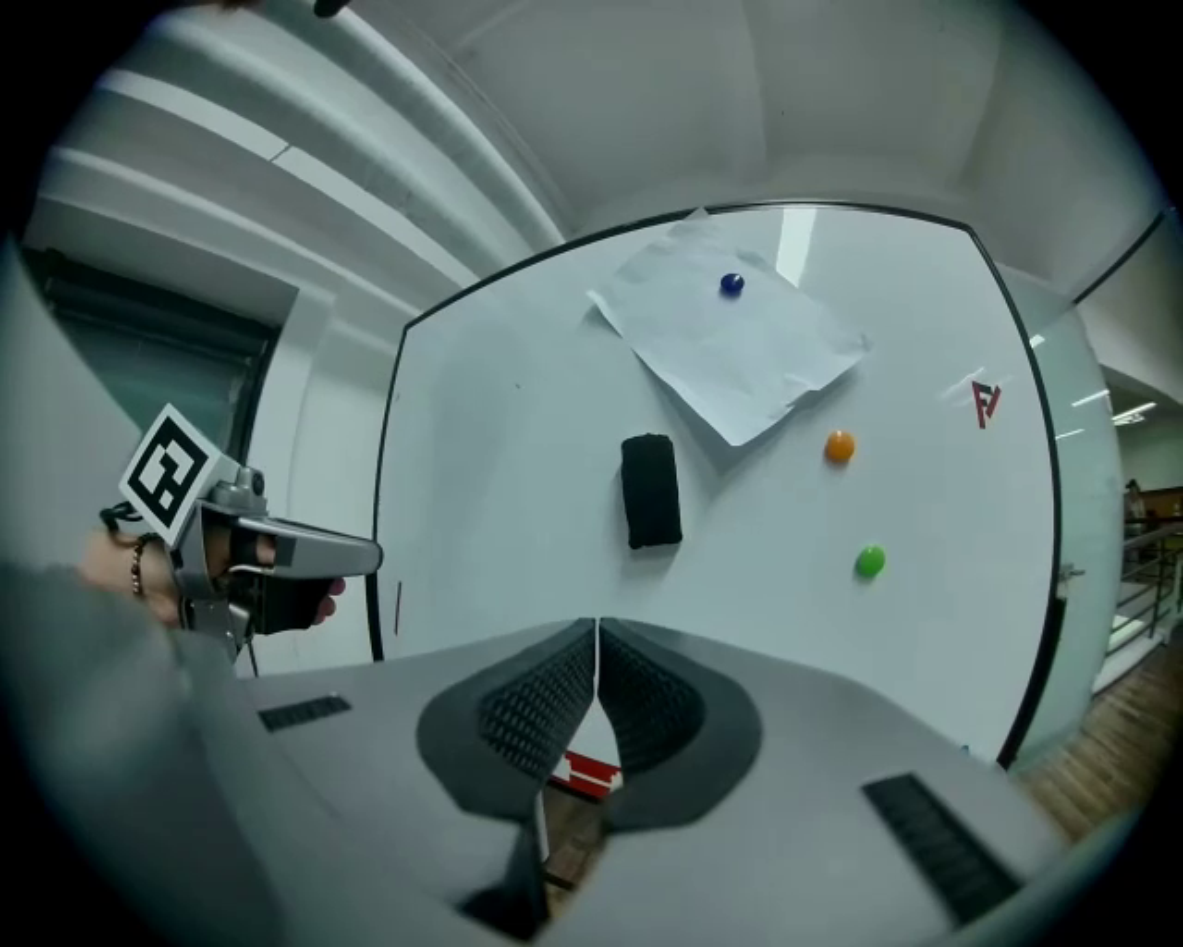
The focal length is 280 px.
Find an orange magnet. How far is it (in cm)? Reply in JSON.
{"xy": [840, 444], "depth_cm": 22.3}
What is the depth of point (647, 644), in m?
0.08
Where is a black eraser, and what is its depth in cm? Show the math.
Pixel: (647, 459)
Endpoints: (644, 435), (655, 543)
Size in the image = sqrt((655 - 644)^2 + (543 - 435)^2) = 109 px
Physical size ≈ 10.8 cm
Distance = focal length * physical size / size in the image = 280 * 10.8 / 109 = 27.7 cm
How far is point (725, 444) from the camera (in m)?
0.28
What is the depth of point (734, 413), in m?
0.26
